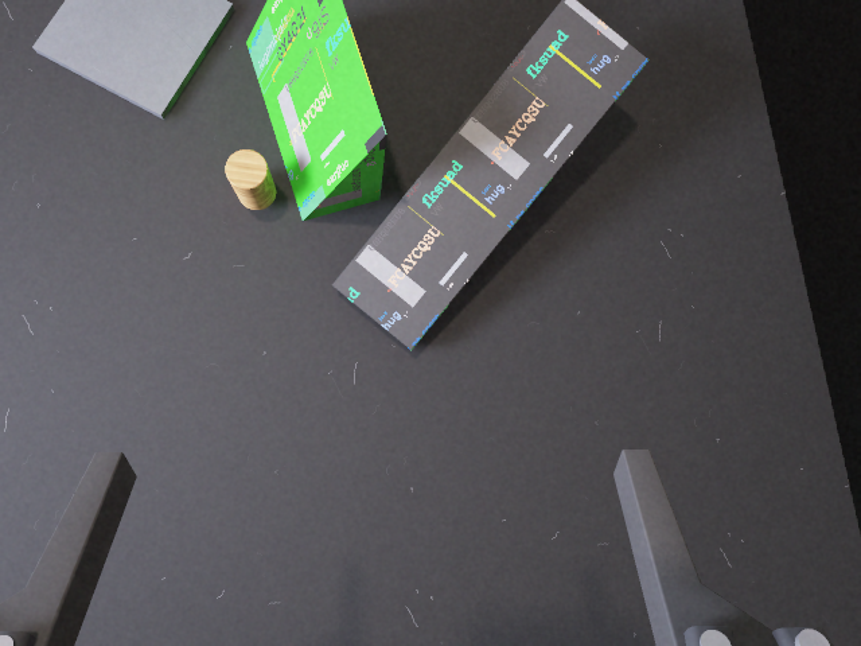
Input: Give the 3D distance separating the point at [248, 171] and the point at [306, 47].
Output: 2.6 inches
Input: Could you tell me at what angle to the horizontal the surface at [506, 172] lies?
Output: 13 deg
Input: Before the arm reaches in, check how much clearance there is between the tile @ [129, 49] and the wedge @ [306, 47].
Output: 0.6 inches
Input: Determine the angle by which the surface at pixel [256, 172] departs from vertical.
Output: 89 deg
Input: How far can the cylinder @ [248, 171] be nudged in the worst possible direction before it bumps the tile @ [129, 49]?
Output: 2.1 inches
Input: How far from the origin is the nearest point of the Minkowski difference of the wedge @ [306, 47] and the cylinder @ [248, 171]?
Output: 0.3 inches
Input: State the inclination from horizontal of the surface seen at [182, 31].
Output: 0 deg
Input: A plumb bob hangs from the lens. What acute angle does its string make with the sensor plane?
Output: 80 deg
